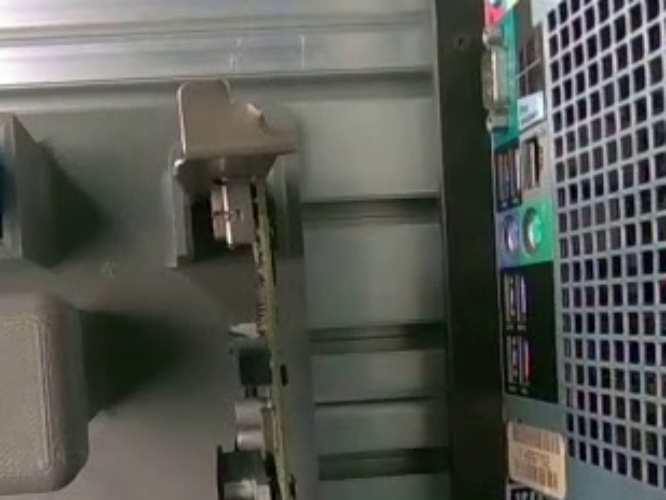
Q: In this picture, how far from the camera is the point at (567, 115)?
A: 21.7 centimeters.
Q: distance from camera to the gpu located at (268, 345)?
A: 18.2 centimeters.
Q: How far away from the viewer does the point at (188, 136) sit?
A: 14.1 centimeters.
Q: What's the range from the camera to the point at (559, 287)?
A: 22.1 centimeters.
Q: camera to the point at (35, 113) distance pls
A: 25.7 centimeters.
